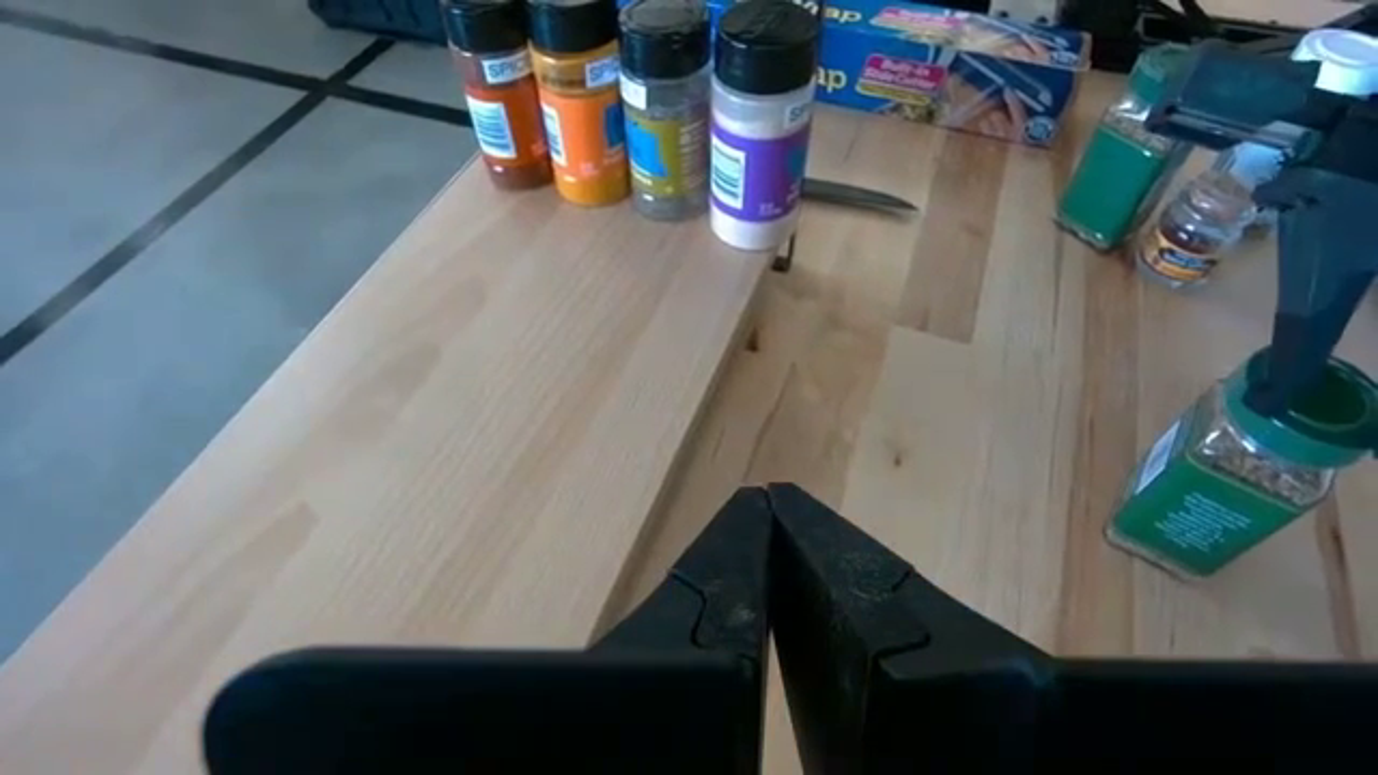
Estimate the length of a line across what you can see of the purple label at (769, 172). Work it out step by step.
Real size ≈ 4.5 cm
Endpoints: (711, 172), (804, 172)
Size in pixels = 804 - 711 = 93 px
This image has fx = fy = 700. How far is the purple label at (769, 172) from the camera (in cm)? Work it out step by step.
Depth = focal length * real size / size in pixels = 700 * 4.5 / 93 = 33.9 cm
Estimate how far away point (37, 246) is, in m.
1.64
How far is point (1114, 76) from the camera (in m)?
0.54
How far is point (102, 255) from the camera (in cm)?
162.2
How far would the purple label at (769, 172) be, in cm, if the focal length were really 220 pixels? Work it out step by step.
Depth = focal length * real size / size in pixels = 220 * 4.5 / 93 = 10.6 cm
